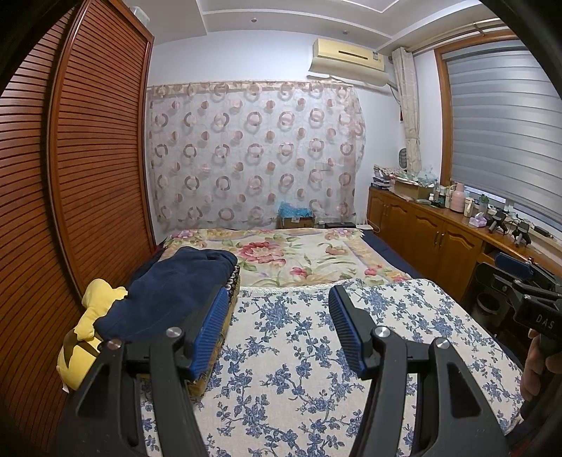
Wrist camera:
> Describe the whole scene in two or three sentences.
A bedroom is seen through a wide-angle camera, with floral-patterned bedding across the middle and gripper jaws at the bottom. Slatted brown doors stand on the left, and a long wooden counter with many small items runs along the right beneath a window. A patterned curtain hangs at the back, with an air conditioner mounted on the wall near its upper right.
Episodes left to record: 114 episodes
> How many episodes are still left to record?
There are 114 episodes left to record.
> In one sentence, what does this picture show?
It shows a bedroom with flowery bedding, wooden furniture and a patterned curtain, viewed from behind black and blue gripper jaws.
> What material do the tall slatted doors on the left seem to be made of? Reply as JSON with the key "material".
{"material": "wood"}
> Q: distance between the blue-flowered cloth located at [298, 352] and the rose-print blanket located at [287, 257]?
92 centimeters.
